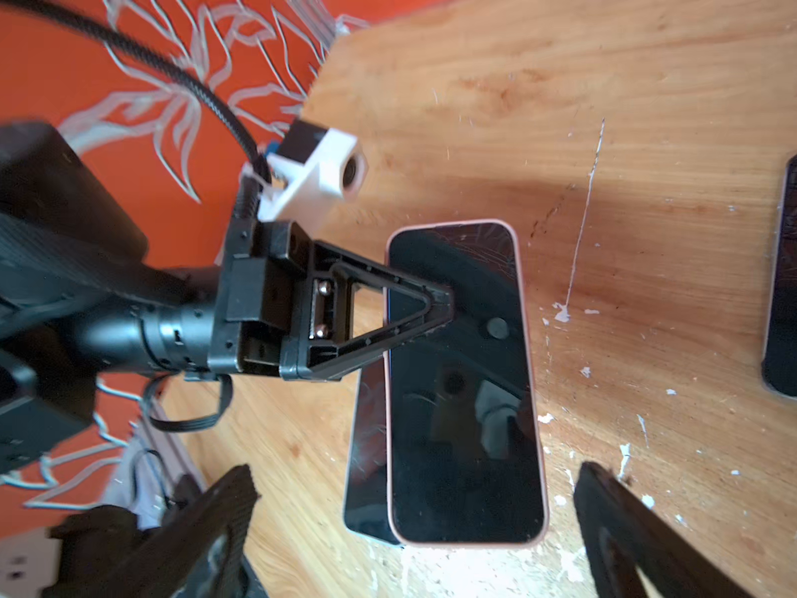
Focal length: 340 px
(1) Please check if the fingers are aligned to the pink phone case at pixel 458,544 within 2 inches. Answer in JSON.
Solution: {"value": false}
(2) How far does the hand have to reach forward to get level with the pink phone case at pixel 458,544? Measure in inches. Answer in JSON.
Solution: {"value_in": 1.0}
